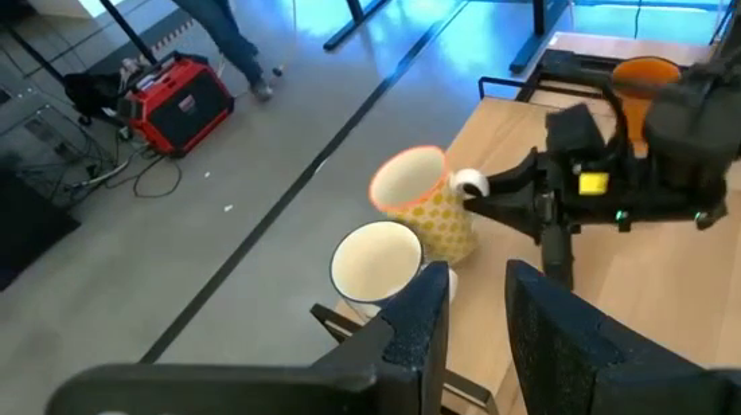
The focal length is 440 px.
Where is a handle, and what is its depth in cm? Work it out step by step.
Position in the image: (467, 181)
Endpoints: (449, 181), (487, 181)
Apparent span = 487 - 449 = 38 px
Actual span ≈ 3.5 cm
Distance from the camera = focal length × actual span / apparent span = 440 × 3.5 / 38 = 40.5 cm
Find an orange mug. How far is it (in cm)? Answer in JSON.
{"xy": [655, 70], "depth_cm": 71.3}
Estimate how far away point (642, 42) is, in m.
0.900
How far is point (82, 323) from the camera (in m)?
1.742
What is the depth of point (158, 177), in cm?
228.7
